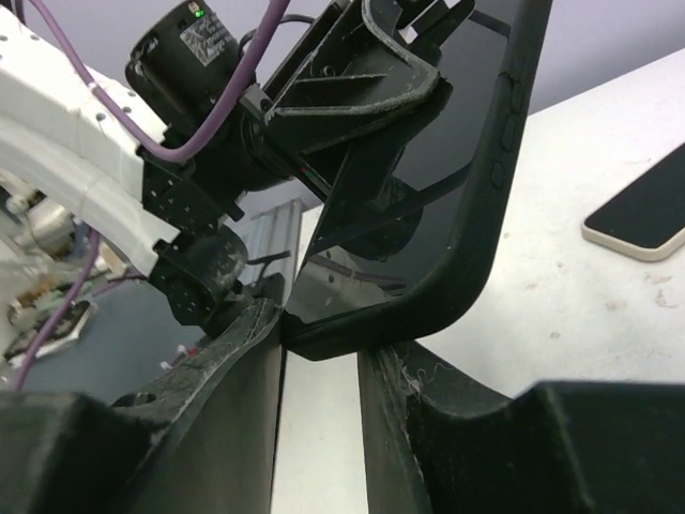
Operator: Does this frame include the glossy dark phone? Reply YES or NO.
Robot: YES.
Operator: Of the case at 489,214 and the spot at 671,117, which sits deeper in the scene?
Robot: spot at 671,117
